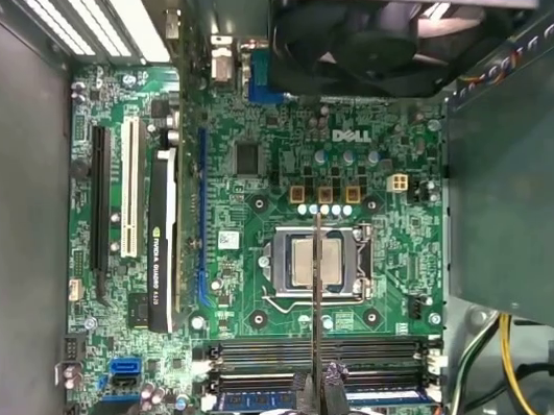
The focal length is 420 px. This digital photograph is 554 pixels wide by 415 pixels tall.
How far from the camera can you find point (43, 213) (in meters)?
0.241

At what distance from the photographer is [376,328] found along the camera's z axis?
27.0 cm

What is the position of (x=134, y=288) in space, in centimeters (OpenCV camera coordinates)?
(-9.0, 5.1, 26.2)

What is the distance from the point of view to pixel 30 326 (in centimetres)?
22.5

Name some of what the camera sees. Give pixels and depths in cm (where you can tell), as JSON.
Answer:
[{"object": "black fan", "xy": [398, 33], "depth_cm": 16.6}, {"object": "processor socket", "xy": [313, 262]}]

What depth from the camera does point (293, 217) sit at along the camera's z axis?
271 millimetres

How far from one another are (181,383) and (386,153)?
0.661ft

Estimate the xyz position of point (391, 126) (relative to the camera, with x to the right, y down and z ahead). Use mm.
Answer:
(76, -53, 274)

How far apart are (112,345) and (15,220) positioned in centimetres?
9.5

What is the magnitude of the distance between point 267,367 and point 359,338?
0.206 feet

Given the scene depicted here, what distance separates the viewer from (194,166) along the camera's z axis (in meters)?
0.227

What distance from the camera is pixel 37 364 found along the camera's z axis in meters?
0.229

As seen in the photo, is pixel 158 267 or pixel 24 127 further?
pixel 24 127

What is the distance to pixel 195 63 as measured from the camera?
0.236 m

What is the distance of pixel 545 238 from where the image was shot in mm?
189

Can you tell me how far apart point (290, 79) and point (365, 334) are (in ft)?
0.548

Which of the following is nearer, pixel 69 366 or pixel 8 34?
pixel 8 34
